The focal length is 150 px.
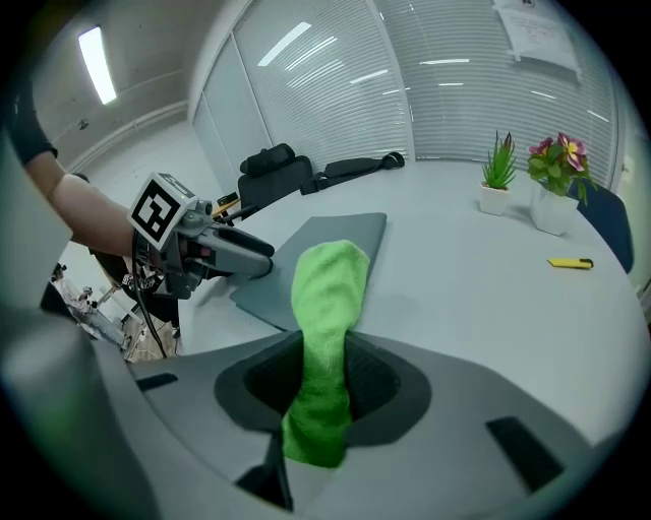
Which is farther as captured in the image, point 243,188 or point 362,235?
point 243,188

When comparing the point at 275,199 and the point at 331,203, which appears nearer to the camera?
the point at 331,203

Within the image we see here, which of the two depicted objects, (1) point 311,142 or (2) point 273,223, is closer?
(2) point 273,223

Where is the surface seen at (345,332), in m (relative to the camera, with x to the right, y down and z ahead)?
(0.014, 0.052, 0.098)

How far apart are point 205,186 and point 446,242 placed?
3546 mm

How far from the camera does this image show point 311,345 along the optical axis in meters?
0.093

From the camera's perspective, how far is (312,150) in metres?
0.954

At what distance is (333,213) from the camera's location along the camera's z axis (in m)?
0.331

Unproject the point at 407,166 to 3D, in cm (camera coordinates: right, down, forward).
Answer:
(36.5, -40.1, 57.3)

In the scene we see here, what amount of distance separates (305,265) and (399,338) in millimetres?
92

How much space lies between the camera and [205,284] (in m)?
0.246

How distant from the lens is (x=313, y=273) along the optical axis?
0.364 feet

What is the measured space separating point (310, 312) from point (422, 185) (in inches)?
16.40

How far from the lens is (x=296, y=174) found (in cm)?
101.4

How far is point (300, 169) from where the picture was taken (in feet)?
3.297

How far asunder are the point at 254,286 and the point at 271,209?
1.363 ft

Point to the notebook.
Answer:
(277, 276)

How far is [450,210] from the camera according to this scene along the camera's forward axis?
0.215 m

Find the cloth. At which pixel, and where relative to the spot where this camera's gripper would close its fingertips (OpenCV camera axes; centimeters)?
[329,295], offset (1.0, -2.6, -0.1)
